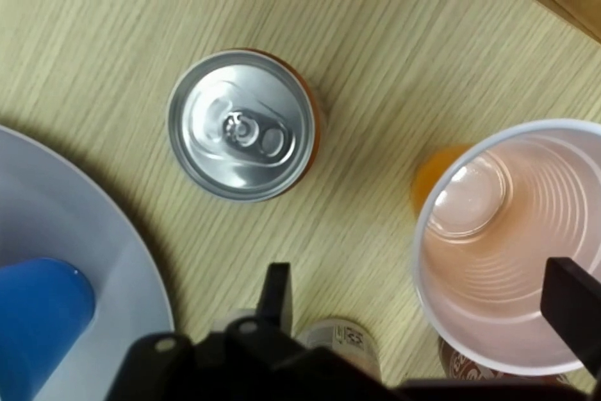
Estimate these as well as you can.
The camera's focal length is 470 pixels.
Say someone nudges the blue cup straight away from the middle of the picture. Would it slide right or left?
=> left
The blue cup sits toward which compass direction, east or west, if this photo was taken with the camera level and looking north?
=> west
